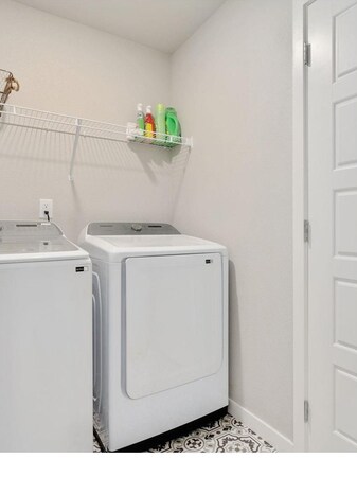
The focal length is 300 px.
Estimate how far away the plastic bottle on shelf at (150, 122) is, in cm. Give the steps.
Edge pixels: (149, 106), (150, 137)
True size ≈ 23.6 cm
Size in the image = √((150 - 149)² + (137 - 106)²) = 31 px
Depth = focal length × true size / size in the image = 300 × 23.6 / 31 = 228.4 cm
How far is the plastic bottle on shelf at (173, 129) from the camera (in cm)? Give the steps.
Edge pixels: (171, 106), (174, 146)
True size ≈ 30.4 cm
Size in the image = √((174 - 171)² + (146 - 106)²) = 40 px
Depth = focal length × true size / size in the image = 300 × 30.4 / 40 = 228.0 cm
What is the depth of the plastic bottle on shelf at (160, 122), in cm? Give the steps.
Edge pixels: (160, 103), (161, 141)
True size ≈ 29.3 cm
Size in the image = √((161 - 160)² + (141 - 103)²) = 38 px
Depth = focal length × true size / size in the image = 300 × 29.3 / 38 = 231.3 cm
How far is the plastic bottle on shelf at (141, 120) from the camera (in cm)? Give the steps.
Edge pixels: (140, 103), (141, 134)
True size ≈ 23.5 cm
Size in the image = √((141 - 140)² + (134 - 103)²) = 31 px
Depth = focal length × true size / size in the image = 300 × 23.5 / 31 = 227.4 cm
